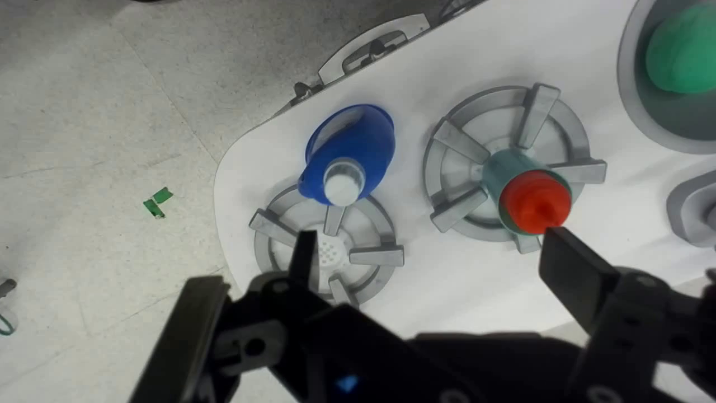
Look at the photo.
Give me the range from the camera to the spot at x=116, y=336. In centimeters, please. 101.6 cm
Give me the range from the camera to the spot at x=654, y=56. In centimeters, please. 32.1 cm
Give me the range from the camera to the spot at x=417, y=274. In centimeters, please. 38.5 cm
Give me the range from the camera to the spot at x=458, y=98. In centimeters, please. 32.3 cm
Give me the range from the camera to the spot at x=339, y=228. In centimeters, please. 36.2 cm
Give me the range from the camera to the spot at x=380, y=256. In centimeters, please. 35.6 cm
